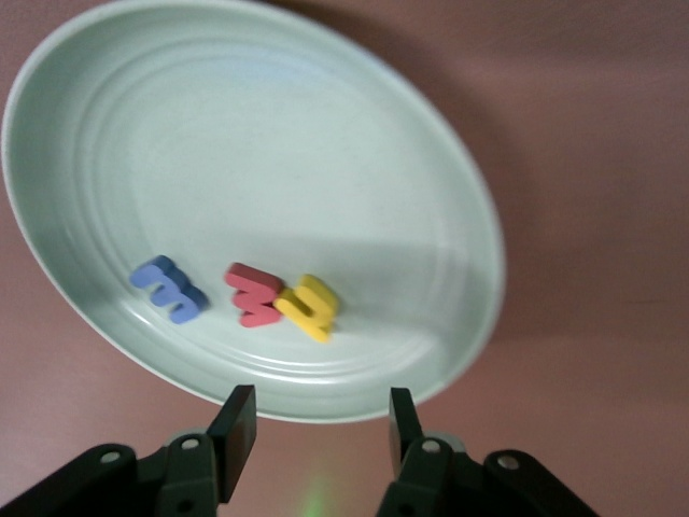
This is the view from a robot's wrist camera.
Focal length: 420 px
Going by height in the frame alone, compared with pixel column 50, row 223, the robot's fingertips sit lower.
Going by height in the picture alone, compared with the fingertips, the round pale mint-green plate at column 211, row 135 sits higher.
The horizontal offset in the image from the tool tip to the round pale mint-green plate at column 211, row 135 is 0.04 m to the left.
